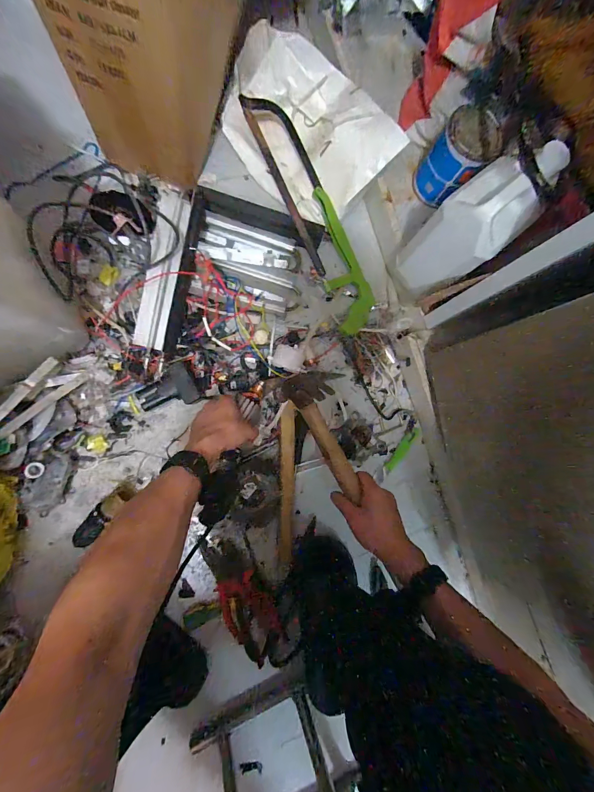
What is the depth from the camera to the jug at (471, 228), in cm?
51.6
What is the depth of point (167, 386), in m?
0.572
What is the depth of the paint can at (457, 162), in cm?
58.6
